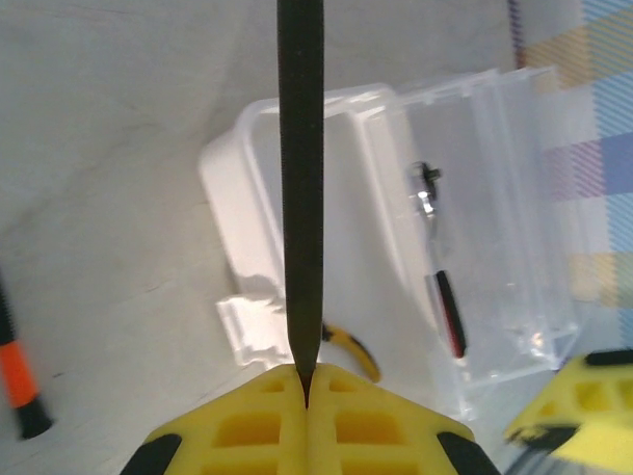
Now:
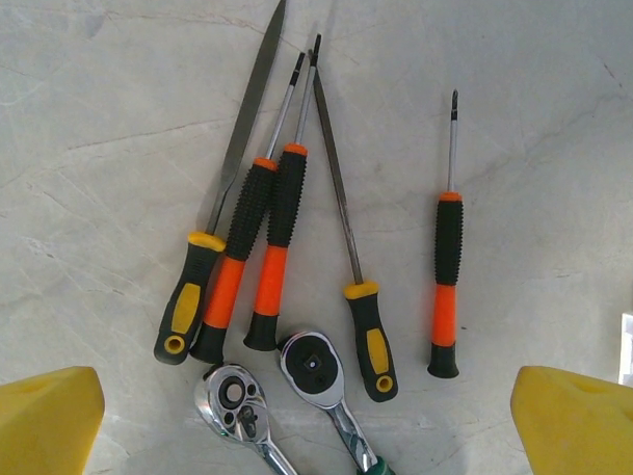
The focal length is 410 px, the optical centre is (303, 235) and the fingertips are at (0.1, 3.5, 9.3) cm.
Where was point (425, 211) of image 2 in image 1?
out of view
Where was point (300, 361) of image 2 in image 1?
out of view
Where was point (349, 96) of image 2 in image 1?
out of view
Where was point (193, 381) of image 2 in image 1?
out of view
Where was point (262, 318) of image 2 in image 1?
out of view
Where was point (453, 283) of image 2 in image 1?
[12, 340]
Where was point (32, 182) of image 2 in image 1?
out of view
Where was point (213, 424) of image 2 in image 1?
out of view
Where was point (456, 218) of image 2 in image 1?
out of view
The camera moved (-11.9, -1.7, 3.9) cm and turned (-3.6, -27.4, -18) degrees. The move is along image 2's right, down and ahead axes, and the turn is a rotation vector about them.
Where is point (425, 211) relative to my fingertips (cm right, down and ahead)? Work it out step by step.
Same point in image 1: out of view, so can't triangulate
Depth ≈ 20.9 cm
Right of the camera = (x - centre x) · depth / focal length = (425 - 303) · 20.9 / 410 = 6.2 cm
Down from the camera = (y - centre y) · depth / focal length = (211 - 235) · 20.9 / 410 = -1.2 cm
Offset = (right, down, depth) - fingertips = (6.2, -1.2, 20.9) - (0.1, 3.5, 9.3) = (6.1, -4.7, 11.6) cm
Would closing now pinch that exact spot? no
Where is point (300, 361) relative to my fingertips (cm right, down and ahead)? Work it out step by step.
Same point in image 1: out of view, so can't triangulate
Depth ≈ 18.8 cm
Right of the camera = (x - centre x) · depth / focal length = (300 - 303) · 18.8 / 410 = -0.1 cm
Down from the camera = (y - centre y) · depth / focal length = (361 - 235) · 18.8 / 410 = 5.8 cm
Offset = (right, down, depth) - fingertips = (-0.1, 5.8, 18.8) - (0.1, 3.5, 9.3) = (-0.2, 2.3, 9.5) cm
Would closing now pinch that exact spot? no
